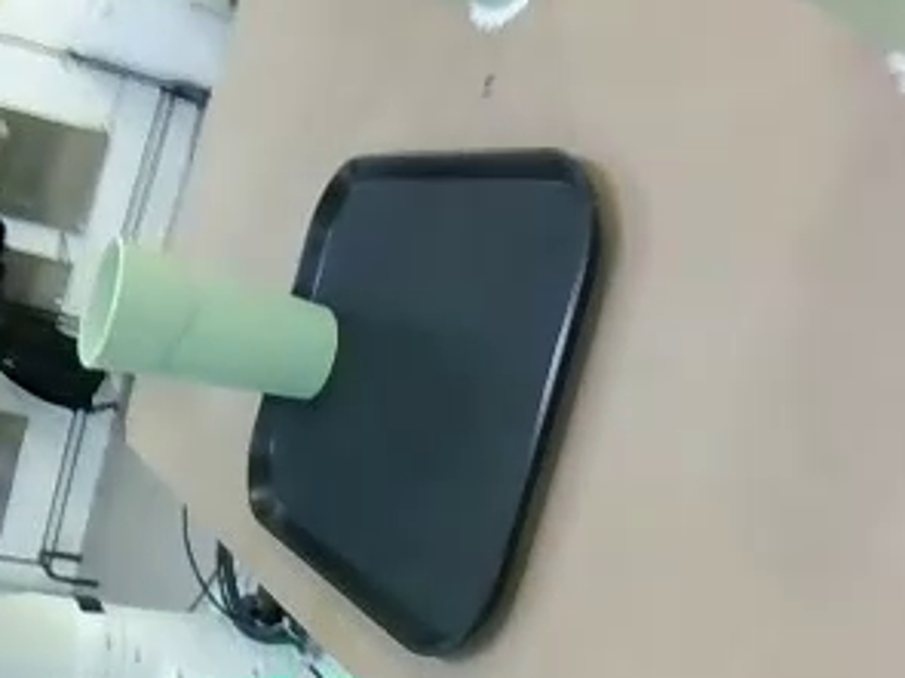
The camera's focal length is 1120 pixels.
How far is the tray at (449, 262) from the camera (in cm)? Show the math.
Actual span: about 26.3 cm
Opposite edges: (355, 602), (483, 154)
Span in pixels = sqrt((483 - 355)^2 + (602 - 154)^2) = 466 px
Distance = focal length * actual span / span in pixels = 1120 * 26.3 / 466 = 63.2 cm
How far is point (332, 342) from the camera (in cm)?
74.0
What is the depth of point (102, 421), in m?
4.559
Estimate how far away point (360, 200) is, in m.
0.751
